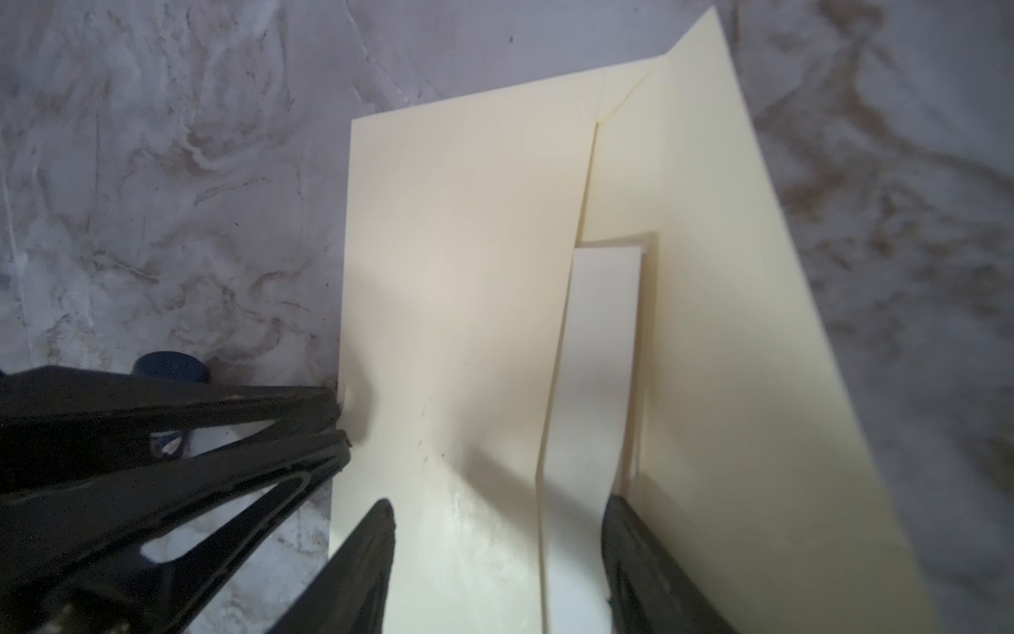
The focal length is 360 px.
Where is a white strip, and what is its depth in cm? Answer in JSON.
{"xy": [601, 357], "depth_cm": 9.8}
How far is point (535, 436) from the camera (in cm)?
10.5
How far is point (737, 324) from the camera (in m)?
0.086
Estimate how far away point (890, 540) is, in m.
0.074
